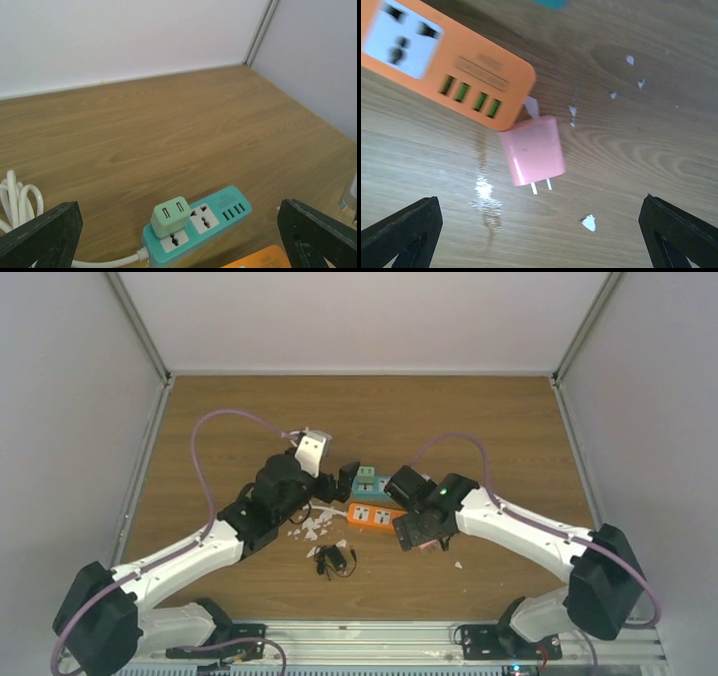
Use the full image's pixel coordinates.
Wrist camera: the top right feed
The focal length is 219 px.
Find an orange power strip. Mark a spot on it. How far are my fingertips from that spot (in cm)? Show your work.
Where the fingertips would meet: at (541, 210), depth ≈ 9.6 cm
Orange power strip: at (444, 61), depth ≈ 13.0 cm
Ahead = object depth - fingertip depth = 13.0 - 9.6 = 3.4 cm
Right of the fingertips ≈ -5.8 cm
Down from the fingertips ≈ -7.7 cm
Distance = √(ahead² + right² + down²) = √(3.4² + (-5.8)² + (-7.7)²) = 10.2 cm
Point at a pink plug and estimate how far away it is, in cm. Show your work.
Position in the image: (533, 149)
Edges: (508, 163), (560, 148)
Span in the image = √((560 - 508)² + (163 - 148)²) = 54 px
Actual span ≈ 3.9 cm
Distance = focal length × actual span / span in the image = 219 × 3.9 / 54 = 15.8 cm
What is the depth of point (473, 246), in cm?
19.0
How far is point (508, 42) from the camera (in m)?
0.16
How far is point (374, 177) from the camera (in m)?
0.17
